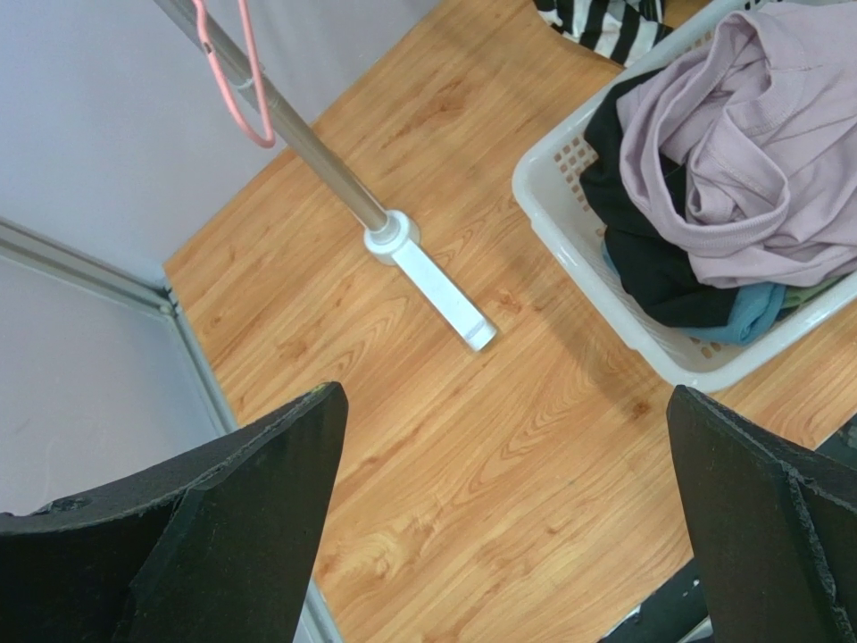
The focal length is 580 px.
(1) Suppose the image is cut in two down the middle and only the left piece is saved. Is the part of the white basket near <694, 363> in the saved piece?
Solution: no
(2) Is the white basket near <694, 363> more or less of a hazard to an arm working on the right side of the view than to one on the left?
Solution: more
